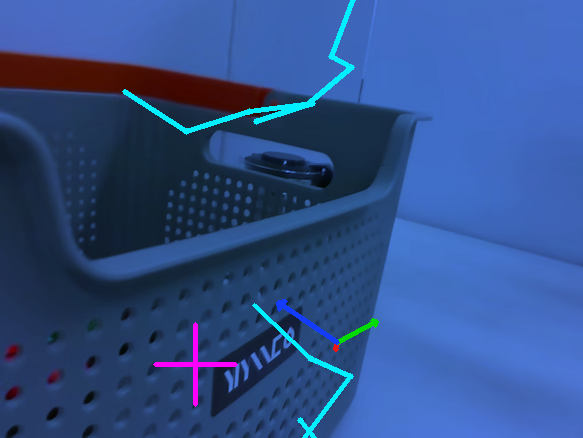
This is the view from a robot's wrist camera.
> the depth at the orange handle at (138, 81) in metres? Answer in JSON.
{"result_m": 0.438}
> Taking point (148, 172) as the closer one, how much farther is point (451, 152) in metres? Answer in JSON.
{"result_m": 0.425}
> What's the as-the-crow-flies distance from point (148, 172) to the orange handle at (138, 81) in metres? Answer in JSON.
{"result_m": 0.071}
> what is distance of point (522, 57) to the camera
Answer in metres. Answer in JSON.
{"result_m": 0.803}
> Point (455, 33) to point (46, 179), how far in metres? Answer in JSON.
{"result_m": 0.845}
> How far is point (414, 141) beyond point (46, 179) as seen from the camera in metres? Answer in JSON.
{"result_m": 0.796}
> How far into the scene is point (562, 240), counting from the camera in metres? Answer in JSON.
{"result_m": 0.809}
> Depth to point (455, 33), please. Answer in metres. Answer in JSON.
{"result_m": 0.844}
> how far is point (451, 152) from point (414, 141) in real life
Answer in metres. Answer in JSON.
{"result_m": 0.062}
